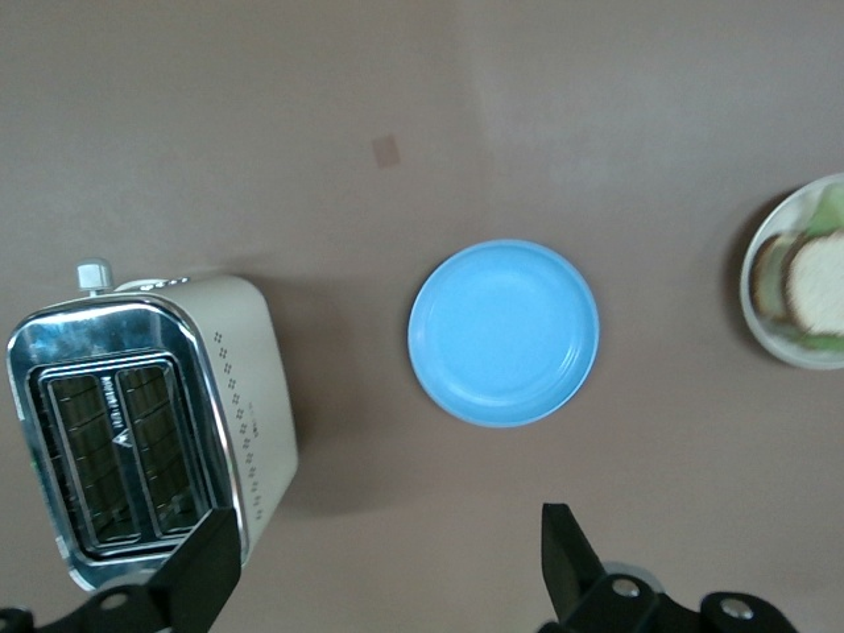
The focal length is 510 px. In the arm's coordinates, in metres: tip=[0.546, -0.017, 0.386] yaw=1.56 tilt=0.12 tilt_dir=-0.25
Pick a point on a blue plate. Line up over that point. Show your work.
Blue plate: at (503, 332)
Going straight down, the gripper lands at: (427, 305)
Error right in the image ≈ 0.081 m
Error up in the image ≈ -0.033 m
Image right, in the arm's axes = (cos(yaw), sin(yaw)) = (cos(1.56), sin(1.56)) = (0.011, 1.000)
Image up, in the arm's axes = (-sin(yaw), cos(yaw)) = (-1.000, 0.011)
Move = error right · image right + error up · image up = 0.081 · (0.011, 1.000) + (-0.033) · (-1.000, 0.011) = (0.034, 0.081) m
New position = tip + move = (0.546, -0.017) + (0.034, 0.081) = (0.580, 0.064) m
Distance to move = √(0.034² + 0.081²) = 0.088 m
Lined up before the move (within 0.02 m)? 0.088 ≥ 0.02, so no
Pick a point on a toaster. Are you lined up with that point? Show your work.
Toaster: at (150, 388)
Going straight down, the gripper lands at: (427, 305)
Error right in the image ≈ -0.218 m
Error up in the image ≈ -0.037 m
Image right, in the arm's axes = (cos(yaw), sin(yaw)) = (cos(1.56), sin(1.56)) = (0.011, 1.000)
Image up, in the arm's axes = (-sin(yaw), cos(yaw)) = (-1.000, 0.011)
Move = error right · image right + error up · image up = -0.218 · (0.011, 1.000) + (-0.037) · (-1.000, 0.011) = (0.035, -0.218) m
New position = tip + move = (0.546, -0.017) + (0.035, -0.218) = (0.581, -0.235) m
Distance to move = √(0.035² + (-0.218)²) = 0.221 m
Lined up (within 0.02 m)? 0.221 ≥ 0.02, so no
